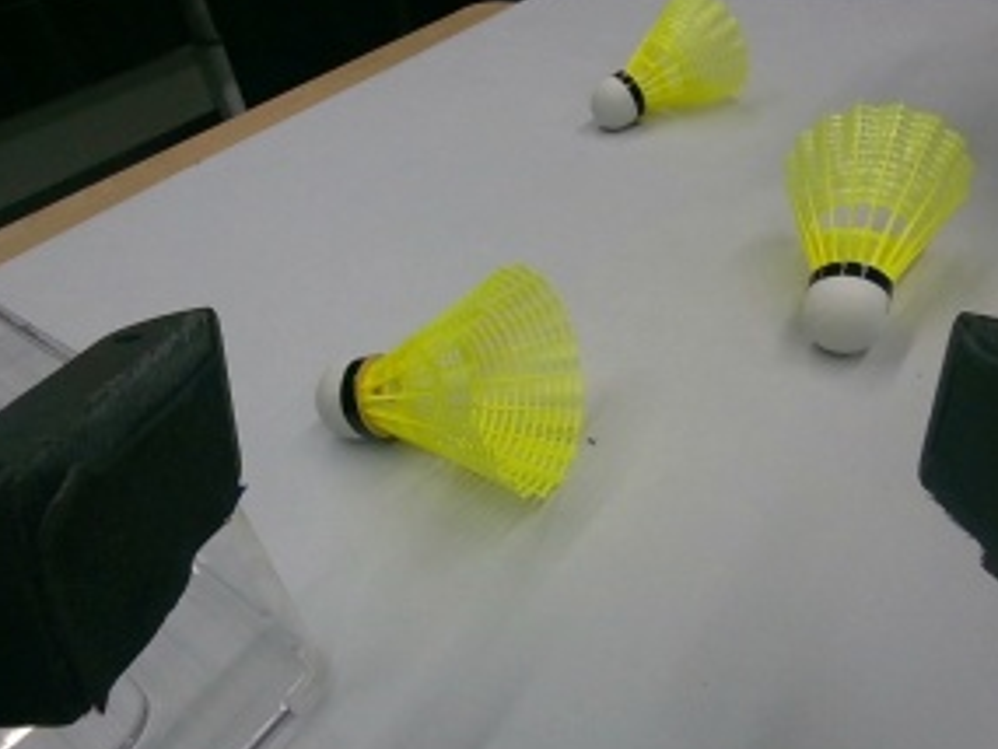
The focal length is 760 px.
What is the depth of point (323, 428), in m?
0.260
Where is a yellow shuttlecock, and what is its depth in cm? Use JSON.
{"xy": [474, 393], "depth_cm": 21.3}
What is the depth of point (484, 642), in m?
0.191
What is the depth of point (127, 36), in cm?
160.9
